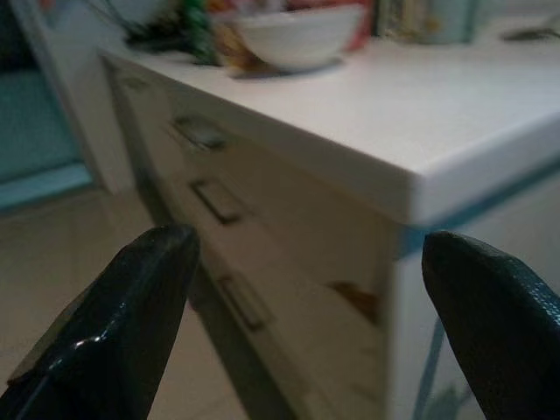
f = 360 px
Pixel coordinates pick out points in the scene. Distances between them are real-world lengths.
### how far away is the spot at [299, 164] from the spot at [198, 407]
They're about 795 mm apart.

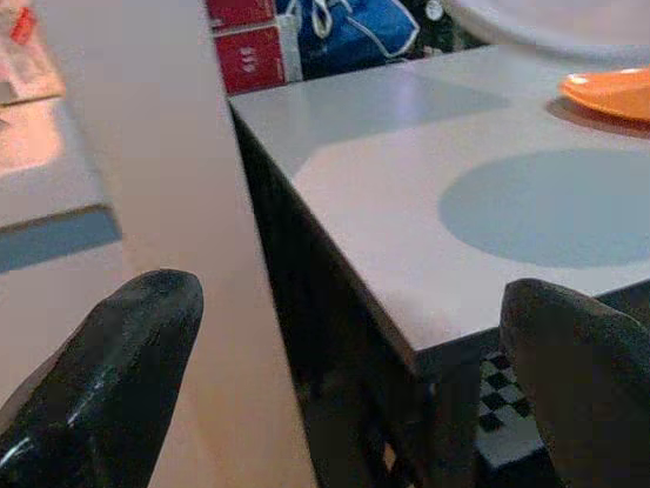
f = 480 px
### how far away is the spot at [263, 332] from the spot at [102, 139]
They're about 182 mm apart.

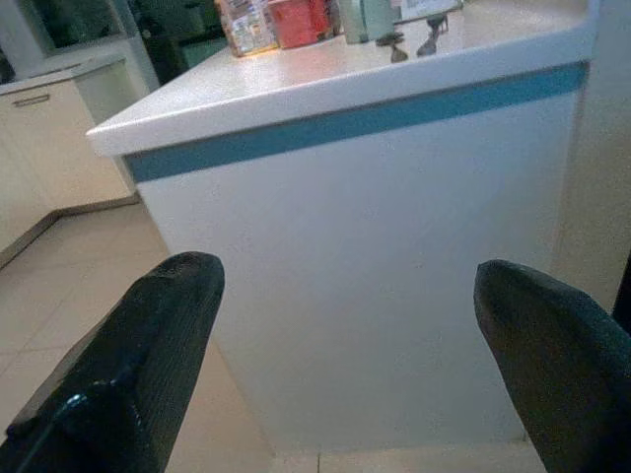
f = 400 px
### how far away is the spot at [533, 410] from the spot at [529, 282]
They're about 25 mm apart.

